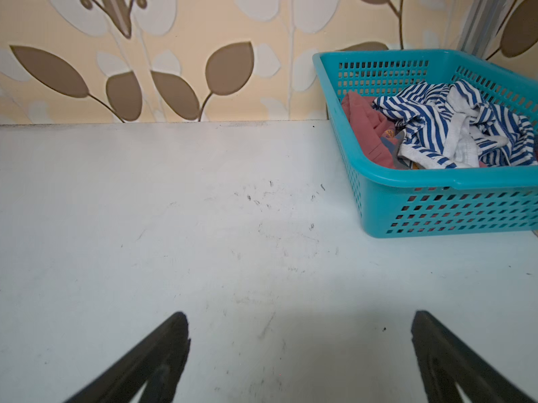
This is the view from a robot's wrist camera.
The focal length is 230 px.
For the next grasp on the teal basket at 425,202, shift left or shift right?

right

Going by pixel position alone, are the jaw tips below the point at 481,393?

no

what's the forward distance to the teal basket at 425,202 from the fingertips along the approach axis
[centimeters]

10.1

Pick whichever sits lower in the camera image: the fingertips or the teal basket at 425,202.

the fingertips

